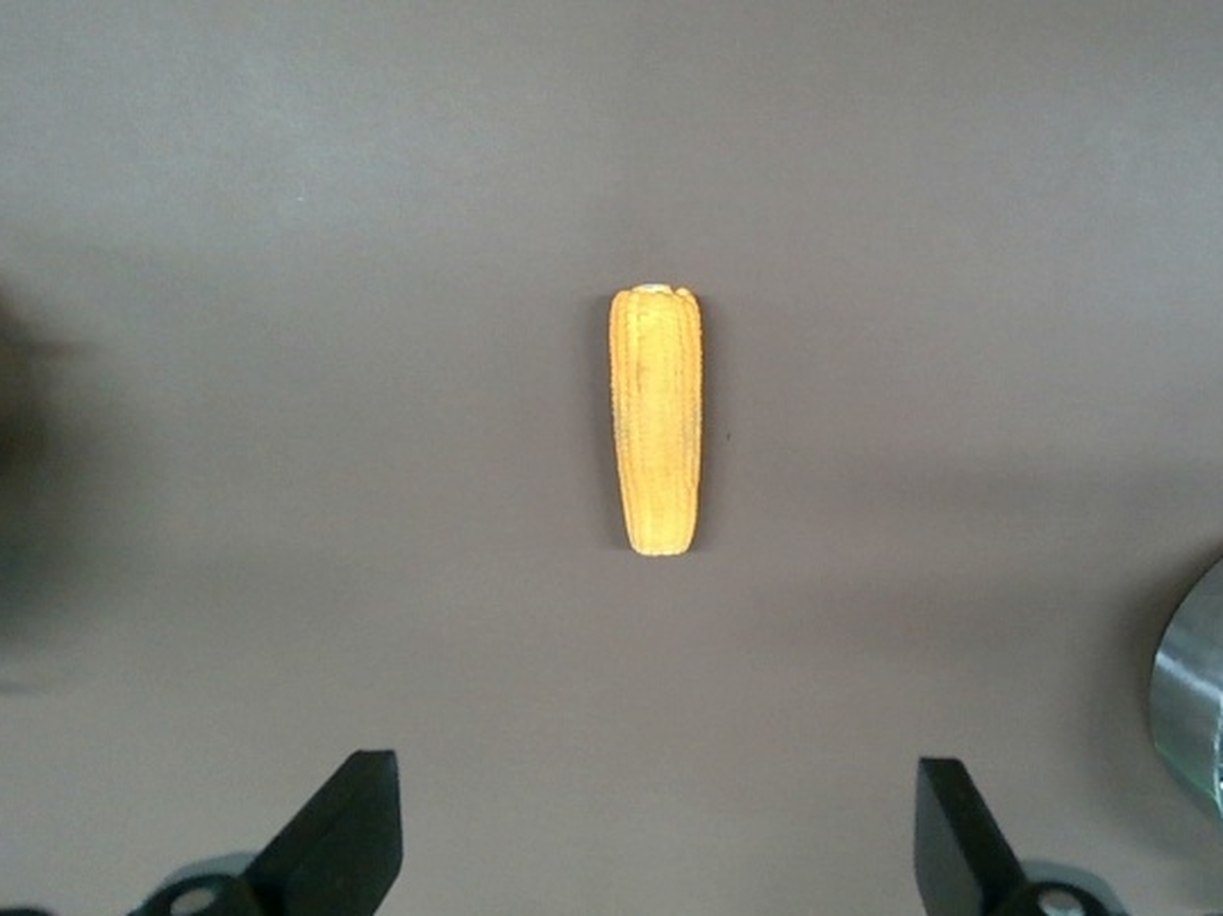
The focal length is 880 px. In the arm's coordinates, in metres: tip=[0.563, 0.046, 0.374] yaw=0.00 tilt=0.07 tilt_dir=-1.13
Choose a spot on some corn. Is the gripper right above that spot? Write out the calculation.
Corn: at (655, 330)
Where the gripper would land: (680, 458)
Gap right in the picture ≈ -0.012 m
Gap up in the picture ≈ 0.071 m
Picture right, in the arm's axes = (cos(yaw), sin(yaw)) = (cos(0.00), sin(0.00)) = (1.000, 0.000)
Picture up, in the arm's axes = (-sin(yaw), cos(yaw)) = (0.000, 1.000)
Move = gap right * picture right + gap up * picture up = -0.012 * (1.000, 0.000) + 0.071 * (0.000, 1.000) = (-0.012, 0.071) m
New position = tip + move = (0.563, 0.046) + (-0.012, 0.071) = (0.551, 0.117) m
Distance to move = sqrt((-0.012)^2 + 0.071^2) = 0.072 m
Lined up (within 0.02 m)? 0.072 >= 0.02, so no
